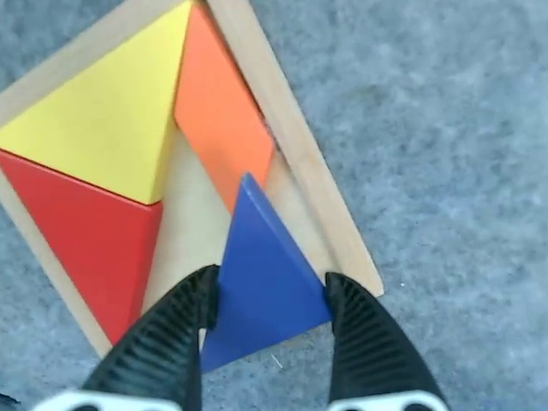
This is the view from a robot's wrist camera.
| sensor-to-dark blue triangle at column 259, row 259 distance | 11.5 centimetres |
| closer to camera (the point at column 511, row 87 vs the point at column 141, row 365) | the point at column 141, row 365 |
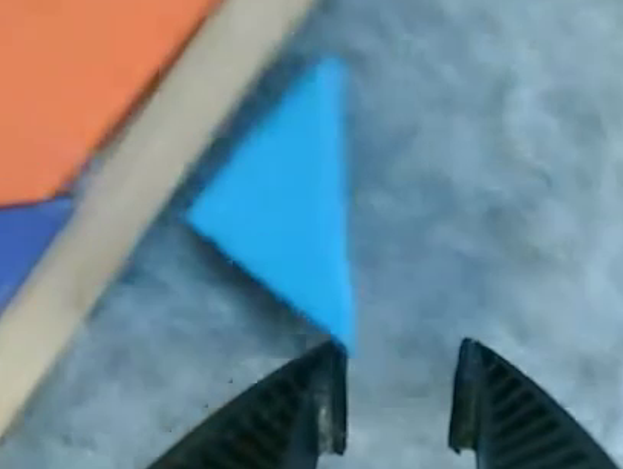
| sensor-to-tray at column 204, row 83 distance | 10.8 centimetres |
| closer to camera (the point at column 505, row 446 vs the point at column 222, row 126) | the point at column 505, row 446 |
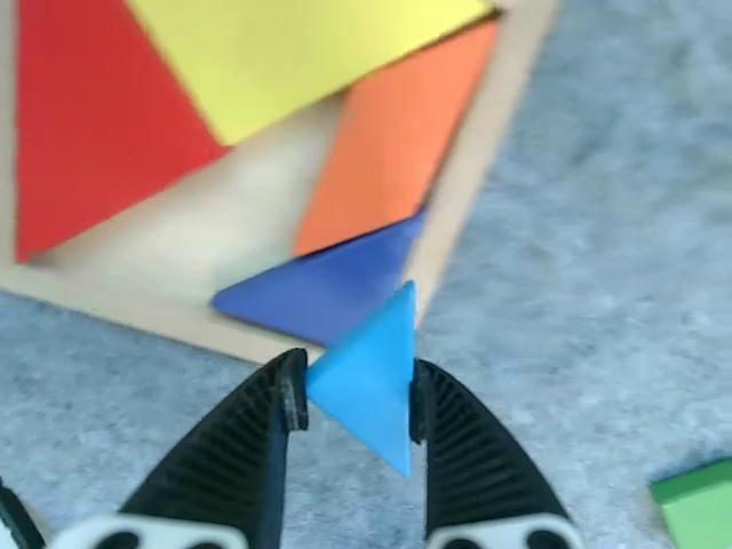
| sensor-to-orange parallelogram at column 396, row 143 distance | 12.4 centimetres |
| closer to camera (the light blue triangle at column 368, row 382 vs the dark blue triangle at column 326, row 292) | the light blue triangle |
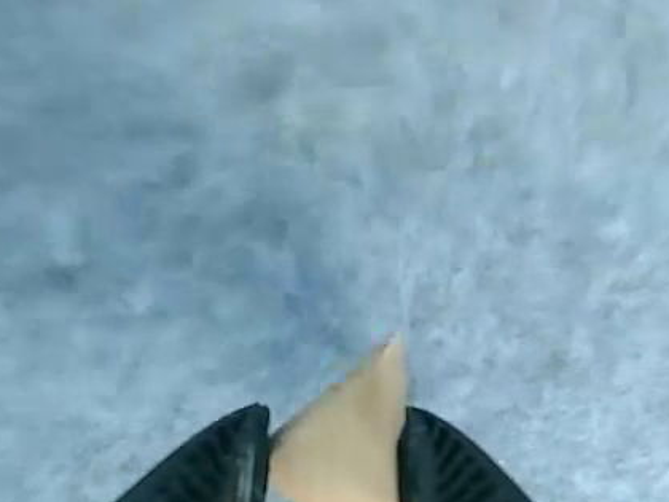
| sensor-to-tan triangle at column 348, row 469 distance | 11.7 centimetres |
